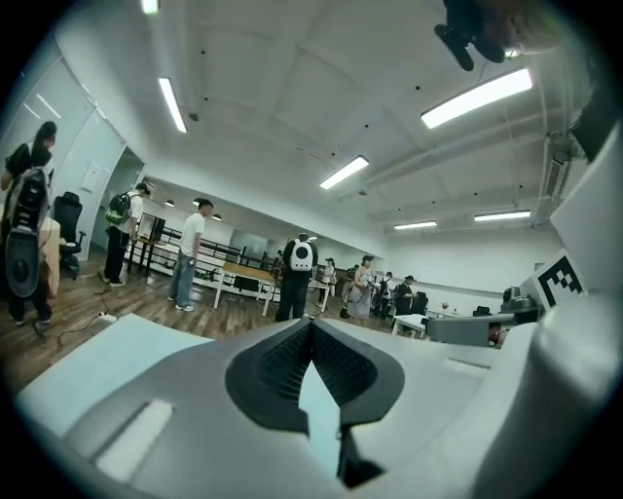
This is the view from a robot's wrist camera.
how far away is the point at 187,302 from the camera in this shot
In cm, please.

172.6 cm

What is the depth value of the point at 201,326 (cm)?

150.4 cm

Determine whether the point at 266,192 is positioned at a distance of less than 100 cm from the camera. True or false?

false

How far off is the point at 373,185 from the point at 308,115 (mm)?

2131 mm

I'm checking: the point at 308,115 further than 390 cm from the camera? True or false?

false

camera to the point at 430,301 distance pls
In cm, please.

367.6 cm

